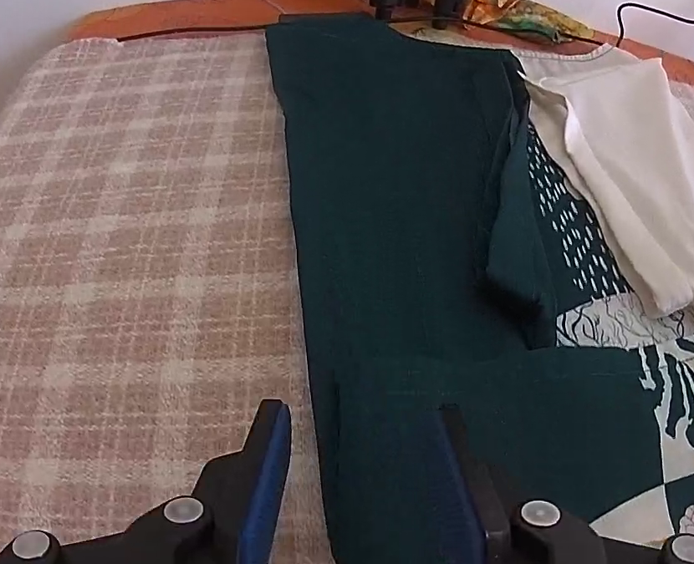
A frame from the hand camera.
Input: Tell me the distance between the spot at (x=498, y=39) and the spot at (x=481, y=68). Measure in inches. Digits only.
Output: 2.6
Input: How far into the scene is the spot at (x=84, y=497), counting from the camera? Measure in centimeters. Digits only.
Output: 15.5
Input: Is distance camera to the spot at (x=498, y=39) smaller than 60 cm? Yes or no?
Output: yes
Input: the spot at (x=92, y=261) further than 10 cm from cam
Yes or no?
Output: yes
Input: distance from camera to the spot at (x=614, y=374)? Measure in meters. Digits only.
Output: 0.192
